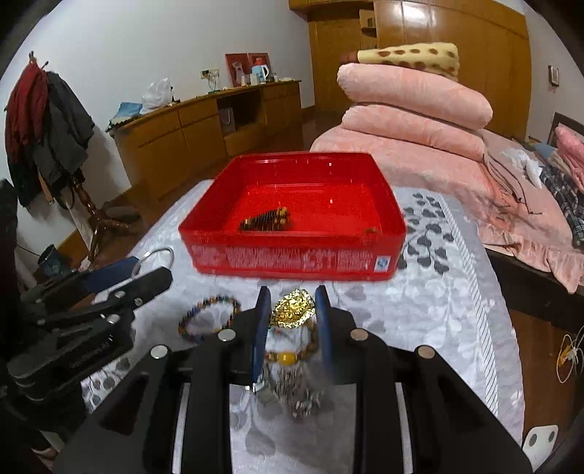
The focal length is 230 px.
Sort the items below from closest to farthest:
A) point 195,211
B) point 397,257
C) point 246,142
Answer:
1. point 397,257
2. point 195,211
3. point 246,142

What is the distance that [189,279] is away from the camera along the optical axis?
0.26 metres

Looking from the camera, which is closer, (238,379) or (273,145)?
(238,379)

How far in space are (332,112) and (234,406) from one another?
406.1cm

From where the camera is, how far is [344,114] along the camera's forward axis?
85.3cm

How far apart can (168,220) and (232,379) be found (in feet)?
1.26

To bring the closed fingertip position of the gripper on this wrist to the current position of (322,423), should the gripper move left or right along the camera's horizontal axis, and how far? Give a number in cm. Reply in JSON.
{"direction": "right", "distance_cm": 2.3}

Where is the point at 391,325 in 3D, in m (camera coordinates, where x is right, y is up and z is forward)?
(0.097, -0.085, 0.194)

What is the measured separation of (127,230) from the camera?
1282 millimetres

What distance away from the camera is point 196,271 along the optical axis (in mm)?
272

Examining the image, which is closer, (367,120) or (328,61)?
(367,120)

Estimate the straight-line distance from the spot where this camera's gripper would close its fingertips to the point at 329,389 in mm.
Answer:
98

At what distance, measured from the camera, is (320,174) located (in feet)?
1.30

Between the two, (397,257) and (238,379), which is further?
(397,257)

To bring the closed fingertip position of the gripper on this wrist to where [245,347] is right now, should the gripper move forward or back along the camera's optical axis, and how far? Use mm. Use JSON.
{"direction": "back", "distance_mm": 59}

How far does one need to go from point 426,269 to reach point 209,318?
259mm

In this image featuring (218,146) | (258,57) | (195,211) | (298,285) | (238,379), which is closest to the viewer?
(238,379)

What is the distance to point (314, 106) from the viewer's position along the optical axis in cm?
353.3

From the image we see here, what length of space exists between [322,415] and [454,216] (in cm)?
35.3

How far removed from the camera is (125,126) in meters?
0.98

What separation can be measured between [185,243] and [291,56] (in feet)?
11.94

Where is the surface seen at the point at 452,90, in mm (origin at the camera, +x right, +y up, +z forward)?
(586, 548, 526)

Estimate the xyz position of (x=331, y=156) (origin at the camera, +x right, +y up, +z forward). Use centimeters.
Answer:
(6.7, 14.5, 37.3)

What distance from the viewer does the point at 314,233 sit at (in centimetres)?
20.6

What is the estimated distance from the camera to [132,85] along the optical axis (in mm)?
1141

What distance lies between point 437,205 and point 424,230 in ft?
0.30

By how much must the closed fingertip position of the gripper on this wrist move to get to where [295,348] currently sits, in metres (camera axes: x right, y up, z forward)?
(0.001, -0.064, 0.060)
